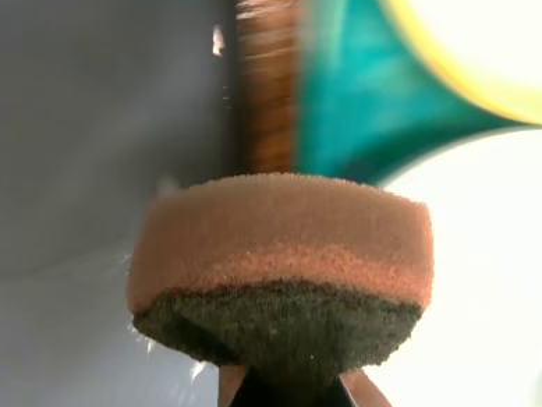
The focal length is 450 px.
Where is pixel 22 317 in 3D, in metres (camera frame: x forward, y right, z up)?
(0.183, -0.099, -0.045)

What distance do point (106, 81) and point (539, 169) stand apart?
6.72 inches

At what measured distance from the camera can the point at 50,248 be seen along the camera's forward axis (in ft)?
0.563

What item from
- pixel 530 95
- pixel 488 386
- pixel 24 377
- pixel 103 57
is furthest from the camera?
pixel 488 386

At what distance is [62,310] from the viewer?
0.603 ft

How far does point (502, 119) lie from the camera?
0.584 ft

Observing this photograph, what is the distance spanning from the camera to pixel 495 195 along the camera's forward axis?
184 millimetres

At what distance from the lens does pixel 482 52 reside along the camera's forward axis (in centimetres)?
16.2

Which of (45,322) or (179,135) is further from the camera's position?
(45,322)

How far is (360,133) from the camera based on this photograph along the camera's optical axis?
0.565ft

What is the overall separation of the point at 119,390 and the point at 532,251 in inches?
7.94

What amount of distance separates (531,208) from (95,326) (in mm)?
194

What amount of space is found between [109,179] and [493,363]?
0.209 meters

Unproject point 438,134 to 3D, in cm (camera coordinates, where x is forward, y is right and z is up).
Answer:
(17.7, 6.6, 2.7)

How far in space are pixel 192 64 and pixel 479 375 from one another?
20.9 cm

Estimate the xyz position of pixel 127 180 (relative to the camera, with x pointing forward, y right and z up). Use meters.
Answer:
(0.164, -0.051, 0.008)

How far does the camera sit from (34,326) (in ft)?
0.608

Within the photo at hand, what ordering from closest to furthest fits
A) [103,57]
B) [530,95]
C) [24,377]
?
[103,57]
[530,95]
[24,377]

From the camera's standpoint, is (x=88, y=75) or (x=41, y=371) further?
(x=41, y=371)

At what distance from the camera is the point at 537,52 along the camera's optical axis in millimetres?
165

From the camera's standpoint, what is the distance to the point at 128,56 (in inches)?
5.77
